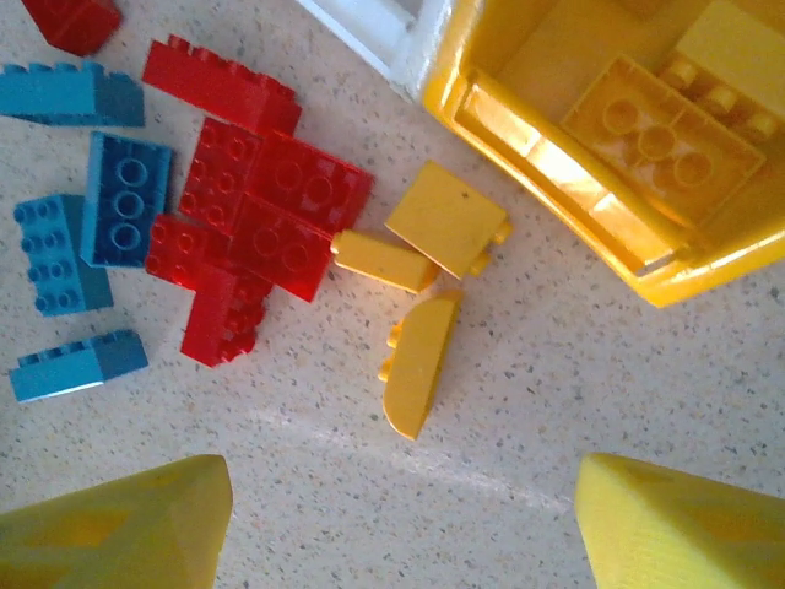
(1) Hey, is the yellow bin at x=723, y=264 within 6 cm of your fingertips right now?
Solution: no
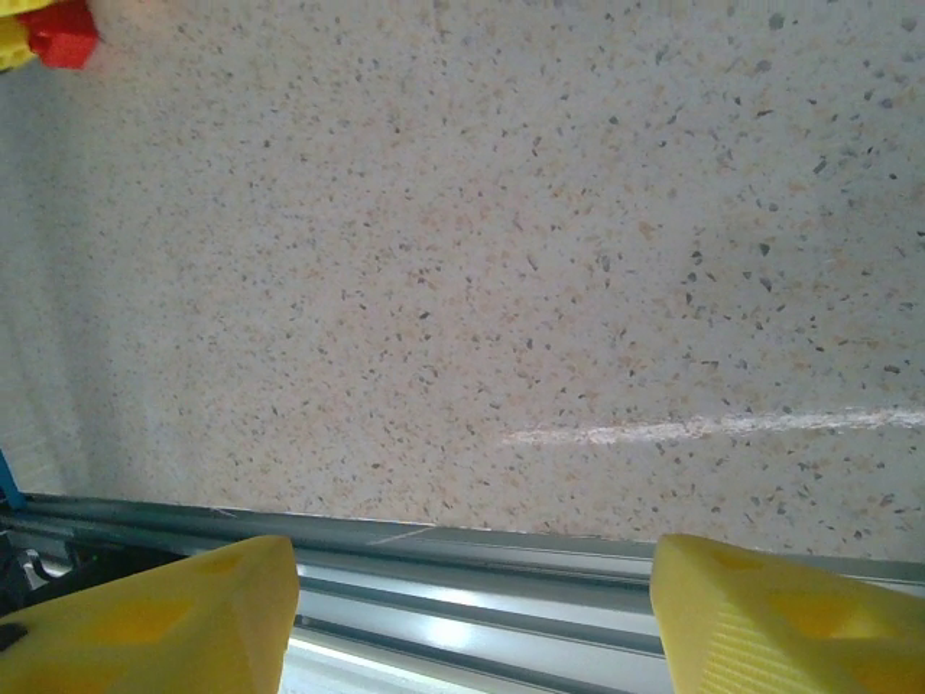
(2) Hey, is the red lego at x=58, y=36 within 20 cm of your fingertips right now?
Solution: no
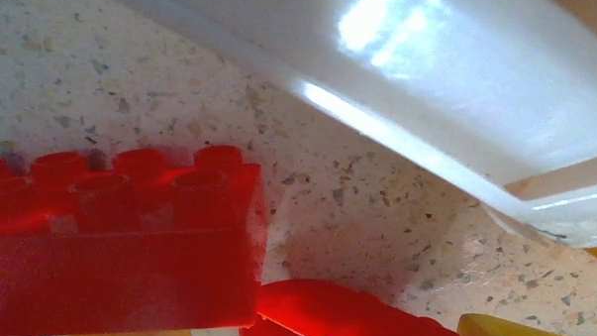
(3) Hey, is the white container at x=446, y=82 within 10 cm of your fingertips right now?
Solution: yes
